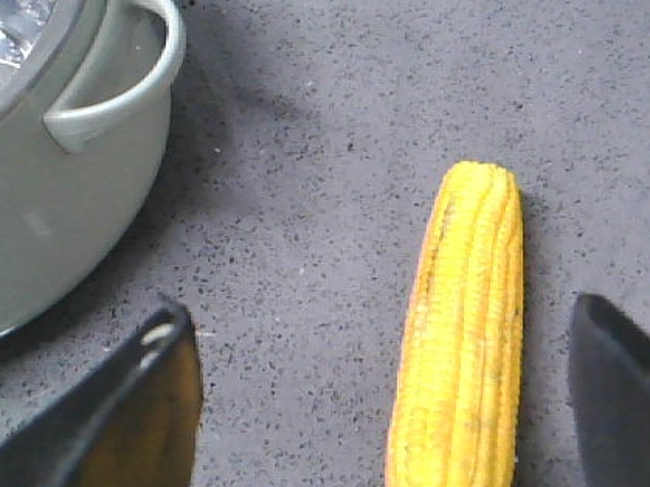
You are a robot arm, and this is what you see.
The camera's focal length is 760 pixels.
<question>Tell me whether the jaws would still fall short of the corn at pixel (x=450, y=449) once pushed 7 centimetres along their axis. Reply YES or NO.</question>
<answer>YES</answer>
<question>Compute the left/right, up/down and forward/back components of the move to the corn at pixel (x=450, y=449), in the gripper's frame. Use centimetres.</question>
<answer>Right by 2.8 centimetres, then down by 13.6 centimetres, then forward by 12.9 centimetres</answer>
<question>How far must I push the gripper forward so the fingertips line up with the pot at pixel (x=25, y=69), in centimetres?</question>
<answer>Approximately 17.0 centimetres</answer>
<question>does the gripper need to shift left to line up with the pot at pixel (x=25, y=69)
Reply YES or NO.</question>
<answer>YES</answer>
